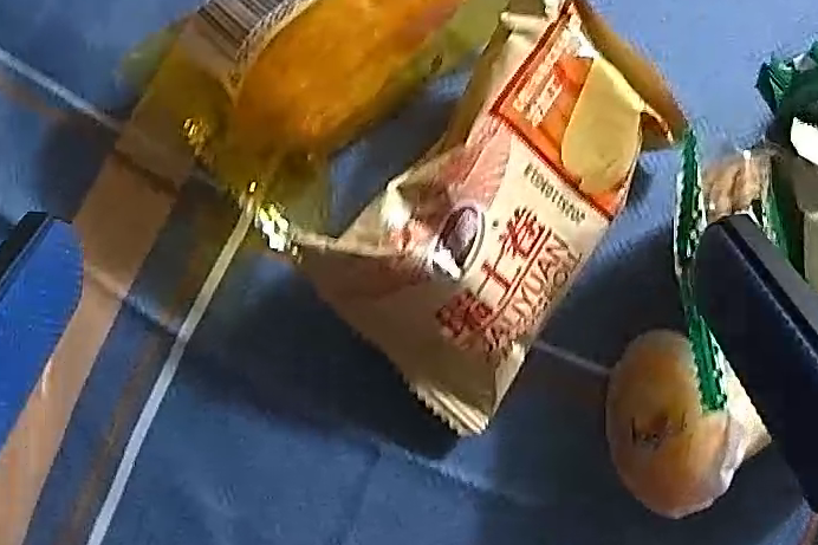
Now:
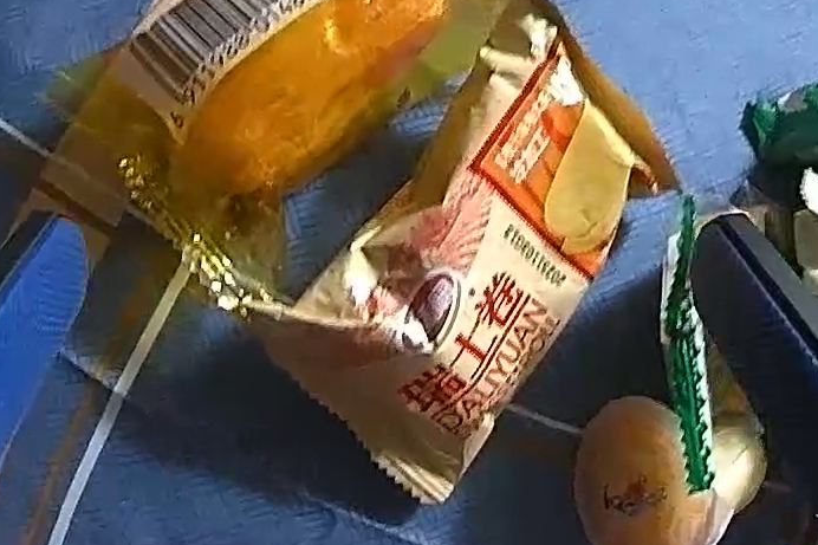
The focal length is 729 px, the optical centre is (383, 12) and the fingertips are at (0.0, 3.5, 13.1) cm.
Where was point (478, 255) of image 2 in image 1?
[500, 190]
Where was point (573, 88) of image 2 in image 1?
[584, 42]
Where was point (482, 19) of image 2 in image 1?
out of view
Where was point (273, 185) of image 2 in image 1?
[318, 135]
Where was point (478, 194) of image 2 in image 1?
[498, 135]
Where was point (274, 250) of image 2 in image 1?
[322, 196]
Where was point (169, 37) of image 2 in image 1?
[223, 10]
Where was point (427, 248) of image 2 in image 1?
[453, 183]
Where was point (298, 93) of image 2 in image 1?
[336, 52]
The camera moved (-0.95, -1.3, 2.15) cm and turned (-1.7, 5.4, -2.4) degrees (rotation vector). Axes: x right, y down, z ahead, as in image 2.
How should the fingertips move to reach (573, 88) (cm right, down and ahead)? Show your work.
Same point in image 1: (584, 42)
Lens distortion: small
With the camera's turn undone = (584, 42) rotated by (1.7, -5.4, 2.4) degrees = (511, 27)
Disparity in x = 511 − 573 = -62 px
Pixels from centre = 511 − 383 = 128 px
Depth = (focal length × move right − pixels from centre × move ahead) / disparity = (729 × (-0.95) − 128 × 2.15) / (-62) = (-692.55 − 275.2) / (-62) = -967.75 / (-62) = 15.6 cm
Right of the camera ≈ 4.2 cm
Down from the camera ≈ 1.7 cm
From the fingertips = (right, down, depth) − fingertips = (4.2, 1.7, 15.6) − (0.0, 3.5, 13.1) = (4.2, -1.8, 2.5) cm
Between the fingers? no
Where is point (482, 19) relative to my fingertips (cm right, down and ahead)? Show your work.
Same point in image 1: out of view, so can't triangulate
Depth by eye ≈ 18.0 cm
Right of the camera = (x − centre x) × depth / focal length = (482 − 383) × 18.0 / 729 = 2.4 cm
Down from the camera = (y − centre y) × depth / focal length = (19 − 12) × 18.0 / 729 = 0.2 cm
From the fingertips = (right, down, depth) − fingertips = (2.4, 0.2, 18.0) − (0.0, 3.5, 13.1) = (2.4, -3.3, 4.9) cm
Between the fingers? no
